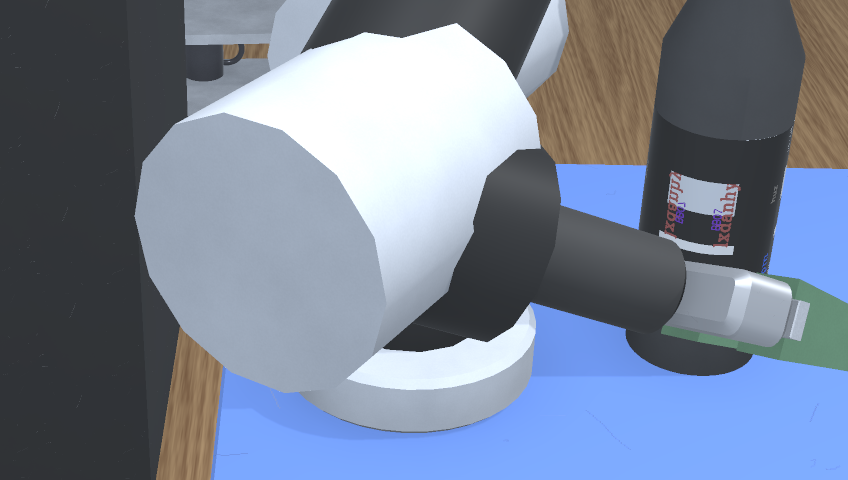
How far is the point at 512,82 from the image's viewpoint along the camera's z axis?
614mm

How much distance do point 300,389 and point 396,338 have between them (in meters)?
0.277

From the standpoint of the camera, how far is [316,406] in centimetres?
86.1

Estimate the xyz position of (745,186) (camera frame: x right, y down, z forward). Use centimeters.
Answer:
(17.2, -2.9, 85.1)

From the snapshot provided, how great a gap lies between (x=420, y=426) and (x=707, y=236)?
0.614 ft

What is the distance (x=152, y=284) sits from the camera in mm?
1731

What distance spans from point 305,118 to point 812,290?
238mm

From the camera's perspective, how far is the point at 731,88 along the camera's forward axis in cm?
82.2

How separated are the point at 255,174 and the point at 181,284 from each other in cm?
6.6

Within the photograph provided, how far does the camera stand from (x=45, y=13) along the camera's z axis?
147.0 centimetres

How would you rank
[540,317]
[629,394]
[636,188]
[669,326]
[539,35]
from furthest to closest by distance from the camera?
[636,188]
[540,317]
[629,394]
[539,35]
[669,326]

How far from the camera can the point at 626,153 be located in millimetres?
2583

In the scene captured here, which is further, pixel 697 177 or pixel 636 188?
pixel 636 188

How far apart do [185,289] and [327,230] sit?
7.7cm

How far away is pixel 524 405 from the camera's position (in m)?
0.878

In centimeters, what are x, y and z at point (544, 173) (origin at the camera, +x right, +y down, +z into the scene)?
(4.6, -2.5, 60.8)

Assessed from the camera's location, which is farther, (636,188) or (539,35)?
(636,188)

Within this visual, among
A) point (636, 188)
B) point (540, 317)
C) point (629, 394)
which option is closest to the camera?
point (629, 394)

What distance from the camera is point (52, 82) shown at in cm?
150.5

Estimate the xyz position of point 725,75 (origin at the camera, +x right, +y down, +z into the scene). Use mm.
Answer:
(155, -85, 820)

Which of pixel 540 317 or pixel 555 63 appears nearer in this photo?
pixel 555 63

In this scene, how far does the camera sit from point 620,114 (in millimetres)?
2713

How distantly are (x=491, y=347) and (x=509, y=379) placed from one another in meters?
0.020
